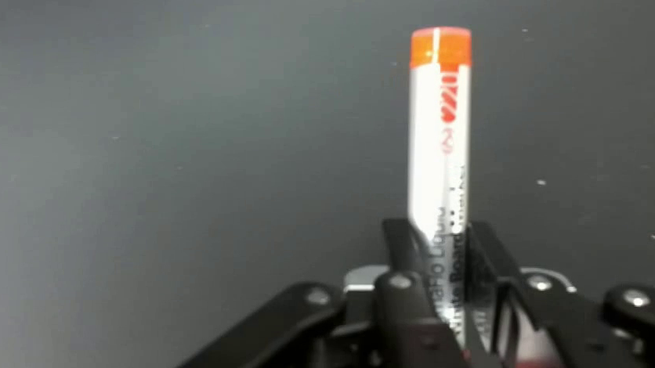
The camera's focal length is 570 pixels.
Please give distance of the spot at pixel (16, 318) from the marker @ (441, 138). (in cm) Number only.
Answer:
16.5
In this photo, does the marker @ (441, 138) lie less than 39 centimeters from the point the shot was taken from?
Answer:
Yes.
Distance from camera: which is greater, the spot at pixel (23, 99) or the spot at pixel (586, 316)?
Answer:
spot at pixel (23, 99)
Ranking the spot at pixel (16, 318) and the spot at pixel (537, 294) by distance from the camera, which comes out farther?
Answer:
spot at pixel (16, 318)
